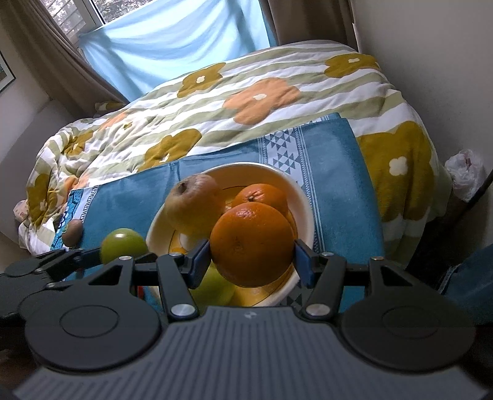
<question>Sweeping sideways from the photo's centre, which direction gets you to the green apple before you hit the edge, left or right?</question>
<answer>left</answer>
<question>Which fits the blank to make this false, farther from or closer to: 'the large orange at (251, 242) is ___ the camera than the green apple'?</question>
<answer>farther from</answer>
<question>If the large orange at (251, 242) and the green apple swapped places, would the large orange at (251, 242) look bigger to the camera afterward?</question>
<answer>no</answer>
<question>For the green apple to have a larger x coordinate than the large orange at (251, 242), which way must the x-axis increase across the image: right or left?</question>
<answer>left</answer>
